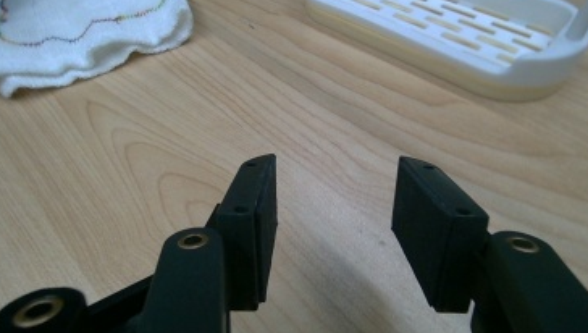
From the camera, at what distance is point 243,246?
7.2cm

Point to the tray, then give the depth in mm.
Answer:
(453, 34), 189 mm

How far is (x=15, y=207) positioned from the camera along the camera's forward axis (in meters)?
0.157

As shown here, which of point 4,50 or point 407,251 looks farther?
point 4,50

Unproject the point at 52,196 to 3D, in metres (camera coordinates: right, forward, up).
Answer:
(-0.107, 0.159, -0.013)

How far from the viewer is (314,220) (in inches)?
5.54

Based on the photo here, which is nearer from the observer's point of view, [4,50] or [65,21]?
[4,50]

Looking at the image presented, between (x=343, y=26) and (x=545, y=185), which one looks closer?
(x=545, y=185)

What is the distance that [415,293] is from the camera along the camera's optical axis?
12.0cm

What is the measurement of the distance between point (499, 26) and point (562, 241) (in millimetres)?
125

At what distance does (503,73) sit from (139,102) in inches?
7.31

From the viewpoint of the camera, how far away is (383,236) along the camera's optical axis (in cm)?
13.4

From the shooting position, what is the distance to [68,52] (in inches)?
8.58

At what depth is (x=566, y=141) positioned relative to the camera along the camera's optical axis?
0.504ft

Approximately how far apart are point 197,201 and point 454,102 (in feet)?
0.437

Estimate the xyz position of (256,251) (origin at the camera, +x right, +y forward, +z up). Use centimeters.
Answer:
(-0.8, 7.3, -1.8)

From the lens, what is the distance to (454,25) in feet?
0.640

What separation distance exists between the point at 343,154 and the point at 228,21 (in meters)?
0.138
